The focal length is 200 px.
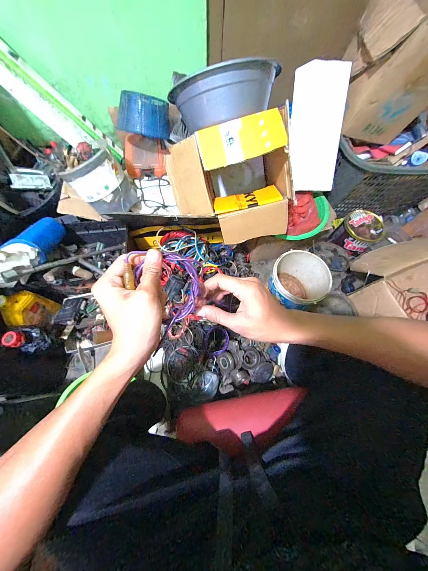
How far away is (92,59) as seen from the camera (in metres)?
0.654

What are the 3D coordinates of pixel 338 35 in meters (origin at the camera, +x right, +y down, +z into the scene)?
(0.390, -0.783, 0.639)

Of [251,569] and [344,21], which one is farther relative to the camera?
[344,21]

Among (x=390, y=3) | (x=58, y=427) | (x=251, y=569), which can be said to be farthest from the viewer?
(x=390, y=3)

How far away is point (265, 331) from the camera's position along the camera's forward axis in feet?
0.840

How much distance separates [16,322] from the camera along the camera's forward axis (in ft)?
1.999

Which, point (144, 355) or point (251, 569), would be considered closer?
point (144, 355)

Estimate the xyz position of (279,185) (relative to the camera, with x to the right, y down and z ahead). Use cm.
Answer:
(18.8, -28.7, 58.3)

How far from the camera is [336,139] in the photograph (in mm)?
638

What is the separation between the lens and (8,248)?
0.507m

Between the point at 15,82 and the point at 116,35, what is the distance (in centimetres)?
33.4

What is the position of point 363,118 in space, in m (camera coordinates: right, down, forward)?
(0.467, -0.522, 0.637)

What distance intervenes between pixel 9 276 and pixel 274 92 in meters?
1.026

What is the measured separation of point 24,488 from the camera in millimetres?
179

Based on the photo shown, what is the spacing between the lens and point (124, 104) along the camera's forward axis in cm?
61.4

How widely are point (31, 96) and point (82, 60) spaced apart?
0.775ft

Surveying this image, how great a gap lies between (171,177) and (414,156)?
90.0 cm

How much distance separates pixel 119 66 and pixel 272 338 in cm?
96.0

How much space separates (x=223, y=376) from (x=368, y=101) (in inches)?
37.16

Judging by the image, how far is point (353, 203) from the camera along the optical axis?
82.4 cm

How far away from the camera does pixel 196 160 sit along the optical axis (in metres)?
0.519

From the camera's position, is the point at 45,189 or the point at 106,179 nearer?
the point at 106,179

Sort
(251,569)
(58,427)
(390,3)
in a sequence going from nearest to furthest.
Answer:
(58,427) < (251,569) < (390,3)
